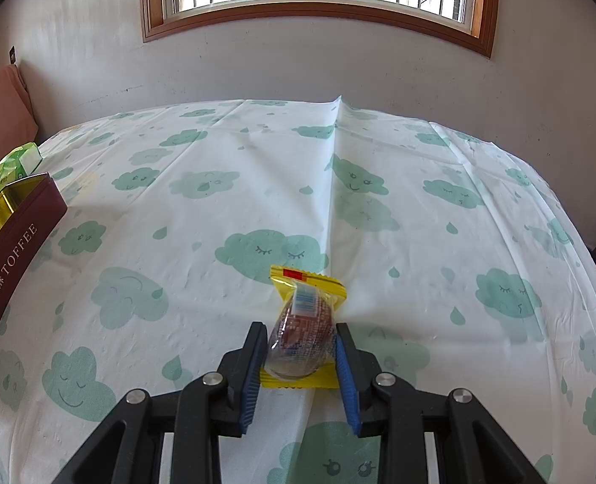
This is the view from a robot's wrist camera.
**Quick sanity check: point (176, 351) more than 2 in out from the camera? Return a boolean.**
True

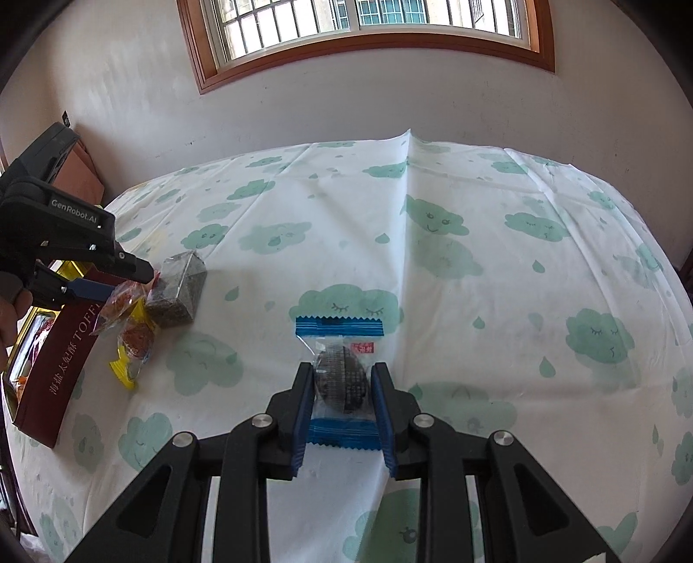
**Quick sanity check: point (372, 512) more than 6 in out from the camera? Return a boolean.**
False

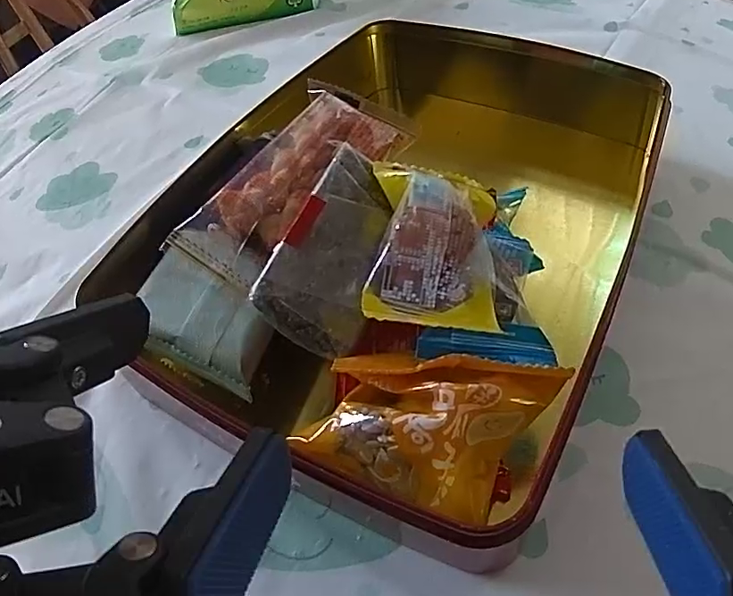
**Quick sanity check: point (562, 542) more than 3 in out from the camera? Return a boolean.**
True

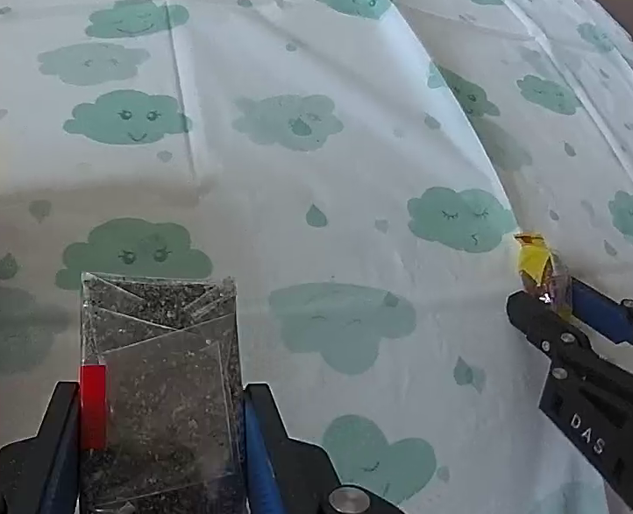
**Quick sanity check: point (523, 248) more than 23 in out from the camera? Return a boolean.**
False

